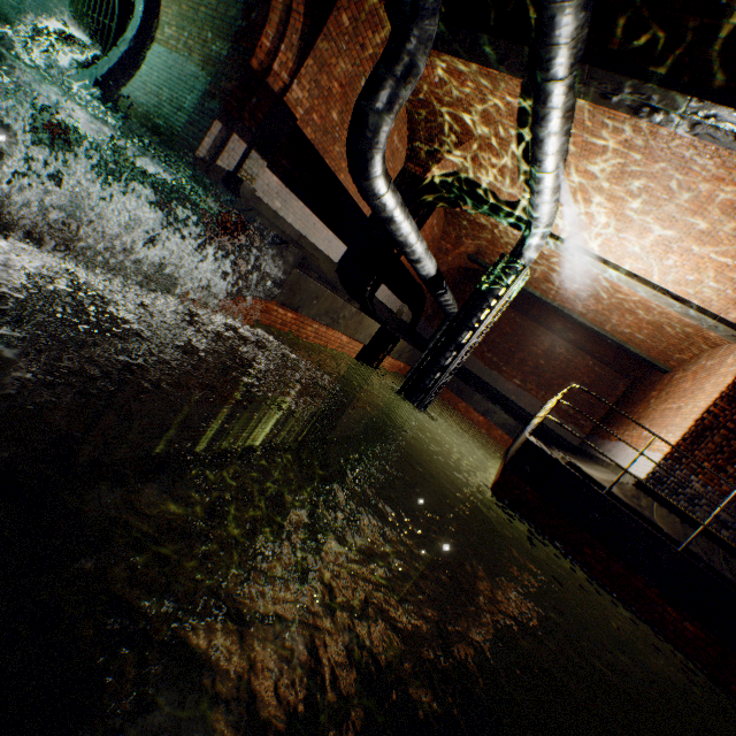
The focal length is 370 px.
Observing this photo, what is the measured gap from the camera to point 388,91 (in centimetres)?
517

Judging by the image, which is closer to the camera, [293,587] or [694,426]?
[293,587]

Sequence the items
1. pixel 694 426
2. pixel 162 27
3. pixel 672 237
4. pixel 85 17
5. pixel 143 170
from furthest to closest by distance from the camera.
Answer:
1. pixel 85 17
2. pixel 162 27
3. pixel 694 426
4. pixel 672 237
5. pixel 143 170

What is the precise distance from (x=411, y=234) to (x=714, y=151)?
15.4 ft

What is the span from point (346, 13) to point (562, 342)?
52.4 feet

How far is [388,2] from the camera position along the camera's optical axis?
19.6 feet

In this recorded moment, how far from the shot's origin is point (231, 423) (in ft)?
26.1

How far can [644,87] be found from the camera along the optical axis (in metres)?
4.47

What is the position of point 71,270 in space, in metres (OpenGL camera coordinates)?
(-3.34, 1.09, -4.14)

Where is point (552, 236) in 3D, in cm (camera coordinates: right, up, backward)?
(466, 332, -929)

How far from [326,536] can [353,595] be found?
198 cm

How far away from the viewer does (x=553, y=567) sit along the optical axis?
6402mm

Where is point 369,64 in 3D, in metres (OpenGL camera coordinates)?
(0.03, 5.74, -6.97)

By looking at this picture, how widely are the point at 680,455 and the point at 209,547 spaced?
960cm

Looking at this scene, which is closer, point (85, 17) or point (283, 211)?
point (283, 211)

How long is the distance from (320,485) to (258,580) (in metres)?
4.22

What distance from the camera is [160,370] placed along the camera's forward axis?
18.6ft

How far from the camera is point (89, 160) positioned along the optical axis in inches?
165

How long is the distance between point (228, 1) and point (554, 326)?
16.2 metres

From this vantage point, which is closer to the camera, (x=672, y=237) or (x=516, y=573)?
(x=516, y=573)

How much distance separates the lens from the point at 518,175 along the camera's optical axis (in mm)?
8570

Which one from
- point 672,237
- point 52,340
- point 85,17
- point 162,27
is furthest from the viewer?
point 85,17

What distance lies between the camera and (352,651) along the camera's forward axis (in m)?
6.46
